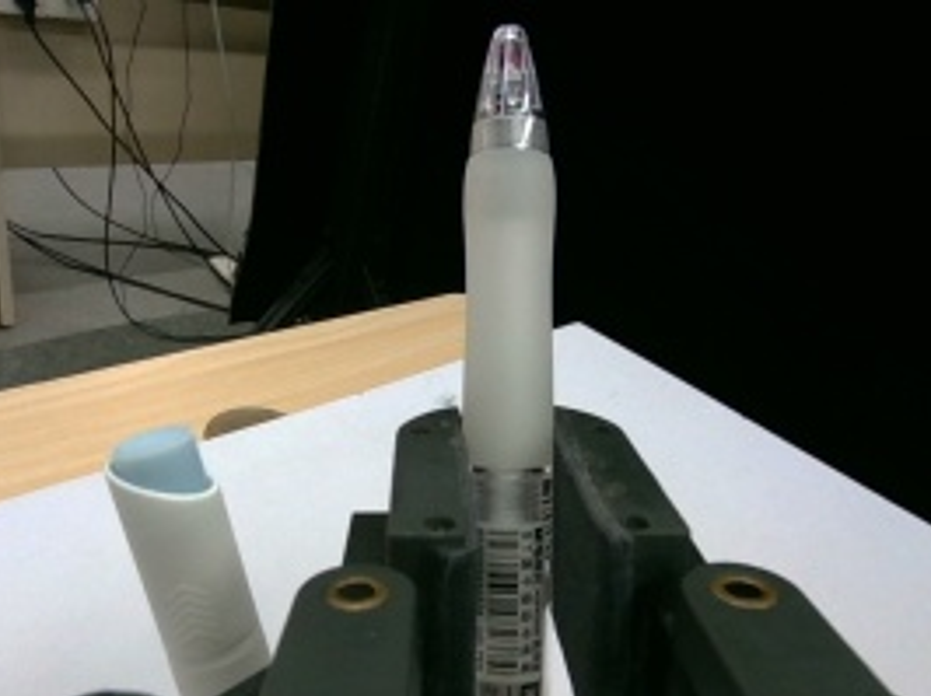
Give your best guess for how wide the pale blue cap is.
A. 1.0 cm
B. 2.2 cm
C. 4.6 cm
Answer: A.
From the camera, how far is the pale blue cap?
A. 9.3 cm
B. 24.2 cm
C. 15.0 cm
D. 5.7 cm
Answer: A.
